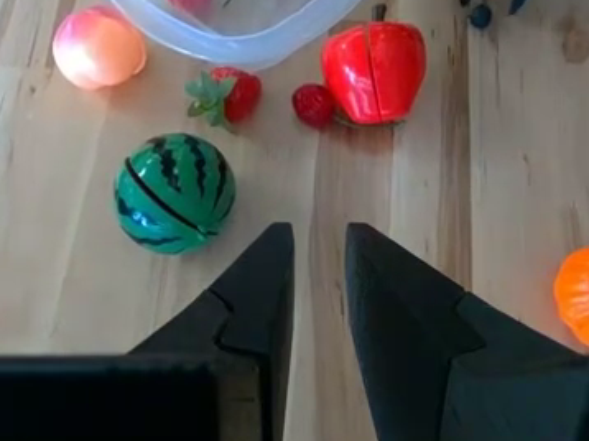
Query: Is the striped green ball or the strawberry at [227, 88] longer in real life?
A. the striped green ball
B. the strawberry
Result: A
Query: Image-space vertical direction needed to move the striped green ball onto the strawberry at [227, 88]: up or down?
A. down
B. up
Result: B
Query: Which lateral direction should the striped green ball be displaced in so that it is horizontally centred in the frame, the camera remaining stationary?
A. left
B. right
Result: B
